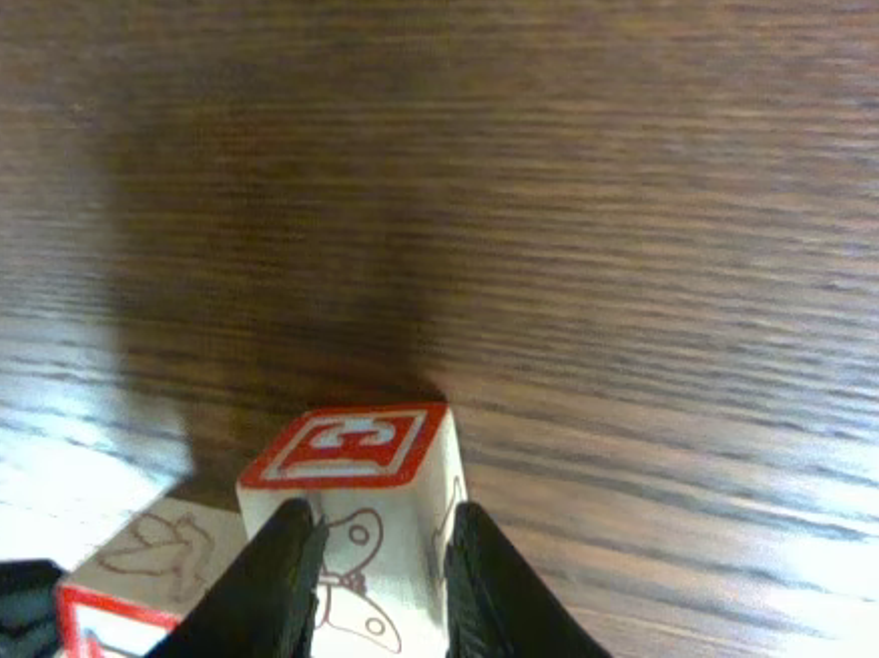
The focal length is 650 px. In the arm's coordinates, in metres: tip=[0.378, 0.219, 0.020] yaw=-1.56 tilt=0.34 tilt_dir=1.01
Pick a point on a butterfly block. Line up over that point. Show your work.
Butterfly block: at (366, 460)
Where the gripper would land: (378, 534)
Error right in the image ~ -0.005 m
Error up in the image ~ 0.007 m
Image right, in the arm's axes = (cos(yaw), sin(yaw)) = (cos(-1.56), sin(-1.56)) = (0.011, -1.000)
Image up, in the arm's axes = (-sin(yaw), cos(yaw)) = (1.000, 0.011)
Move = error right * image right + error up * image up = -0.005 * (0.011, -1.000) + 0.007 * (1.000, 0.011) = (0.007, 0.005) m
Goal = tip + move = (0.378, 0.219) + (0.007, 0.005) = (0.385, 0.224) m
Distance to move = sqrt(0.007**2 + 0.005**2) = 0.009 m
Already lined up (within 0.02 m)? 0.009 < 0.02, so yes
